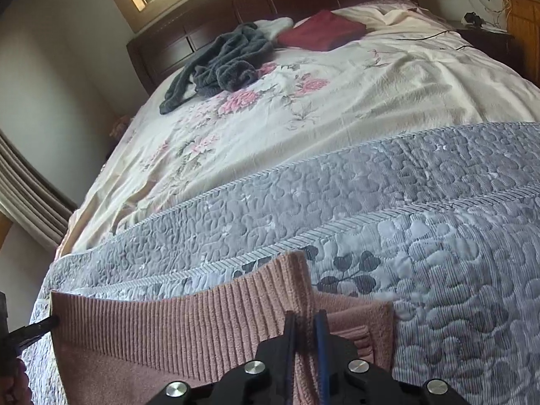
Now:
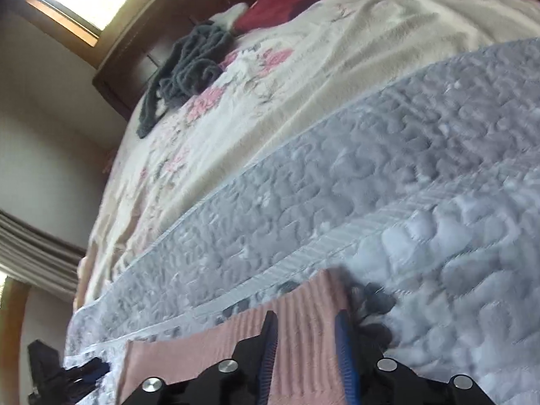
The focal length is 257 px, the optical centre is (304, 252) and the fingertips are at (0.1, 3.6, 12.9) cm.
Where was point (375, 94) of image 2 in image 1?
[388, 140]
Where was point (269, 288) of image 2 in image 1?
[290, 250]
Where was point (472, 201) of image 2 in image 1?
[433, 214]
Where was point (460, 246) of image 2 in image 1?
[421, 234]
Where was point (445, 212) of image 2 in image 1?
[416, 217]
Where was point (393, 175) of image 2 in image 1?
[389, 194]
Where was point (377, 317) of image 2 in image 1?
[367, 272]
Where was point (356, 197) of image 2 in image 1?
[364, 202]
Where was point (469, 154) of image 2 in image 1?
[438, 192]
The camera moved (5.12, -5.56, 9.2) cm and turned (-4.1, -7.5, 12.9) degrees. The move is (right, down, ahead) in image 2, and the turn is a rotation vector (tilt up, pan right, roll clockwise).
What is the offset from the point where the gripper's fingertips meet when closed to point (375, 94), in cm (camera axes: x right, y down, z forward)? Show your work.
In image 1: (388, 140)
Lens distortion: too large to triangulate
Depth by eye ≈ 21.7 cm
Right of the camera ≈ 7.2 cm
Down from the camera ≈ -16.0 cm
From the fingertips = (right, down, depth) − fingertips = (7.2, -16.0, 21.7) − (0.1, 3.6, 12.9) = (7.1, -19.6, 8.8) cm
If I closed now, would that point be between the fingertips? no
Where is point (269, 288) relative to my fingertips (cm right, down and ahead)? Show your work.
In image 1: (290, 250)
Lens distortion: small
Without the rotation = (290, 250) rotated by (4.1, 7.5, -12.9) degrees = (321, 231)
Parallax in y = 231 − 288 = -57 px
Pixels from centre = 231 − 252 = -21 px
Depth = (focal length × move down − pixels from centre × move ahead) / parallax = (257 × (-5.56) − (-21) × 9.2) / (-57) = (-1428.92 − (-193.2)) / (-57) = -1235.72 / (-57) = 21.7 cm
Right of the camera = (x − centre x) × depth / focal length = (269 − 304) × 21.7 / 257 = -3.0 cm
Down from the camera = (y − centre y) × depth / focal length = (288 − 252) × 21.7 / 257 = 3.0 cm
From the fingertips = (right, down, depth) − fingertips = (-3.0, 3.0, 21.7) − (0.1, 3.6, 12.9) = (-3.1, -0.6, 8.8) cm
If I closed now, would that point be between the fingertips? no
